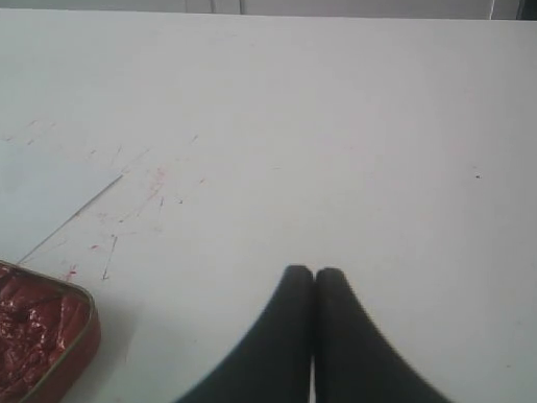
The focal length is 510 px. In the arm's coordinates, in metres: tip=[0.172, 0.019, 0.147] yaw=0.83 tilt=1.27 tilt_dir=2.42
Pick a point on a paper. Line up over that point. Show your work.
Paper: at (34, 190)
Spot straight below the gripper: below the picture
Offset right in the picture ≈ -0.226 m
Offset up in the picture ≈ 0.238 m
Picture right, in the arm's axes = (cos(yaw), sin(yaw)) = (cos(0.83), sin(0.83)) = (0.675, 0.738)
Picture up, in the arm's axes = (-sin(yaw), cos(yaw)) = (-0.738, 0.675)
Move = offset right * picture right + offset up * picture up = -0.226 * (0.675, 0.738) + 0.238 * (-0.738, 0.675) = (-0.328, -0.006) m
Target = tip + move = (0.172, 0.019) + (-0.328, -0.006) = (-0.156, 0.013) m
Length of the move = sqrt((-0.328)^2 + (-0.006)^2) = 0.328 m
Lined up before moving (within 0.02 m)? 0.328 >= 0.02, so no
